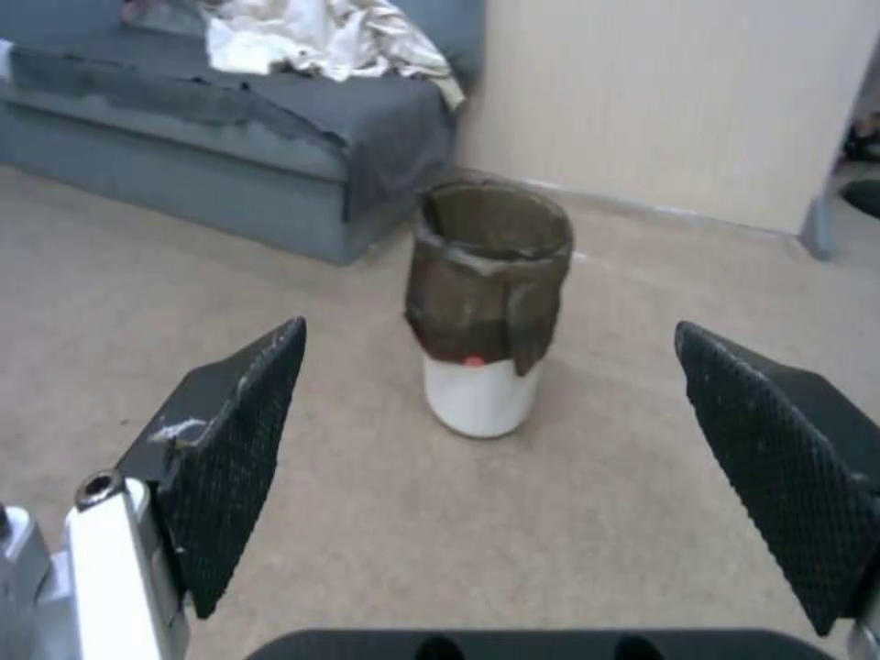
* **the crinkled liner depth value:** 61 cm
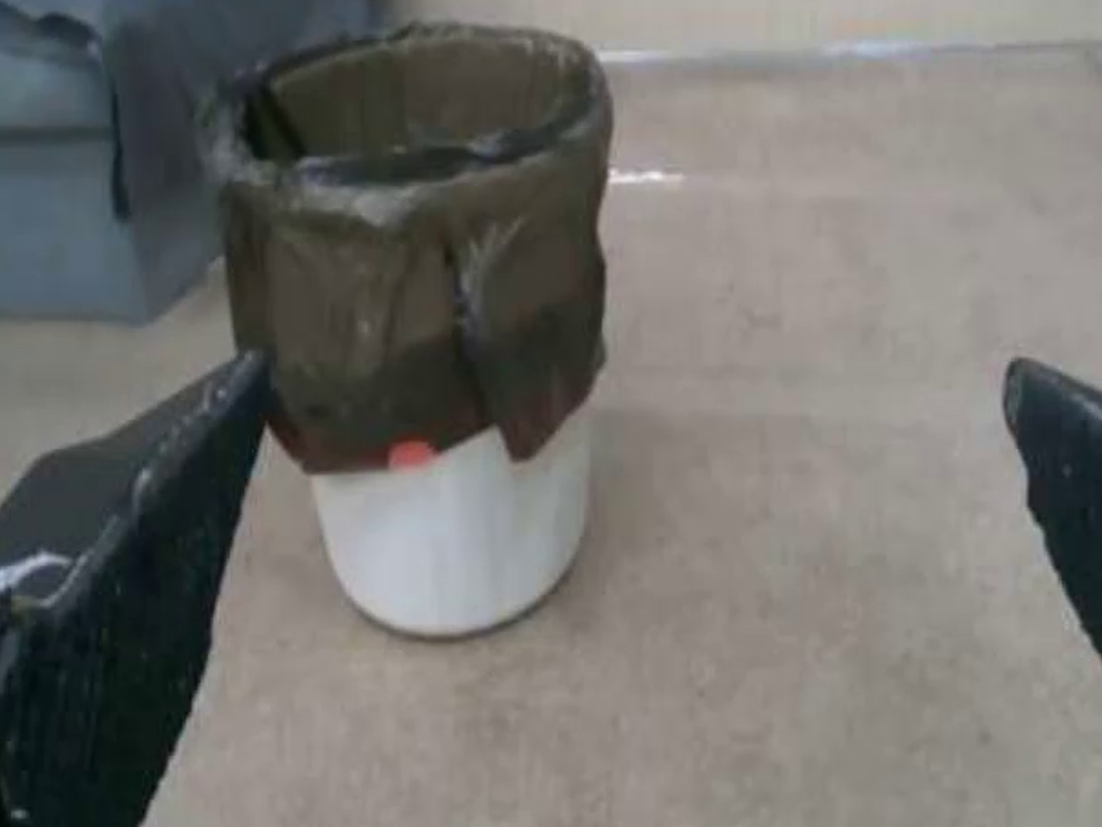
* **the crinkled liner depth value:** 45 cm
